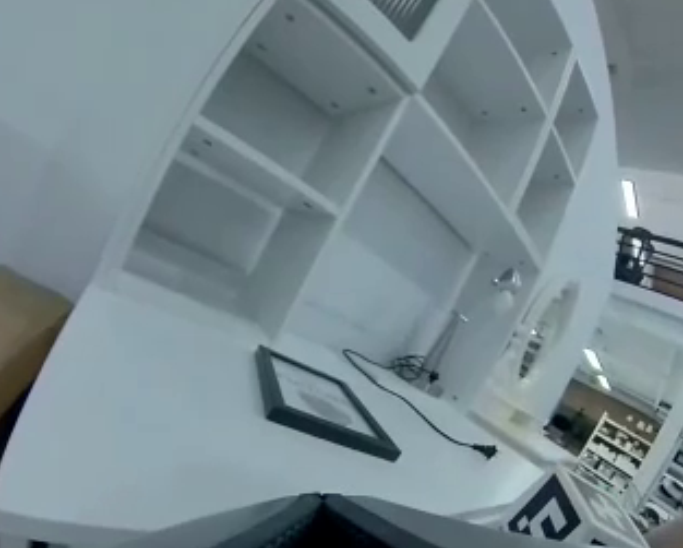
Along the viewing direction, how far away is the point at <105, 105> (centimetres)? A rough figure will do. Approximately 50 centimetres
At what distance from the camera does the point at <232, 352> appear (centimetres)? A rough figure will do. Approximately 39 centimetres
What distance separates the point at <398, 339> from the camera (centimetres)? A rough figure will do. Approximately 102 centimetres
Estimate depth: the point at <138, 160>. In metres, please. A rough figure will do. Approximately 0.55 metres
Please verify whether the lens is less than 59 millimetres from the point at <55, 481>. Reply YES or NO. NO
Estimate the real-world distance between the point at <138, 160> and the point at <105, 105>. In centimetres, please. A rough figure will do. Approximately 12 centimetres
